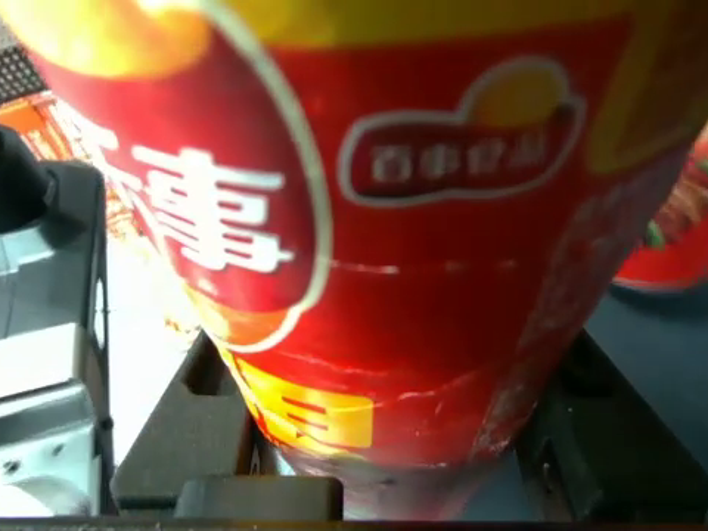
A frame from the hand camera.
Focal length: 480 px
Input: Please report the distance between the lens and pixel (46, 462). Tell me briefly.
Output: About 33.6 cm.
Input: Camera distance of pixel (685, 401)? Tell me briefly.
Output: Looks like 21.0 cm.
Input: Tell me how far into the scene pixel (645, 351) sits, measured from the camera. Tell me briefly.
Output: Close to 22.5 cm.
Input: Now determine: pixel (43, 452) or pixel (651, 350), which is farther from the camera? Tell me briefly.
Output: Pixel (43, 452), by depth.
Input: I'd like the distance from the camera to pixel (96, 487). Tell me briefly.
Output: 32.2 cm, roughly.
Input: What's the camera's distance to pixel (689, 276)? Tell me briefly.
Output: About 20.7 cm.
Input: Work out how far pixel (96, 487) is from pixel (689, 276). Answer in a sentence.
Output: The distance is about 37.2 cm.
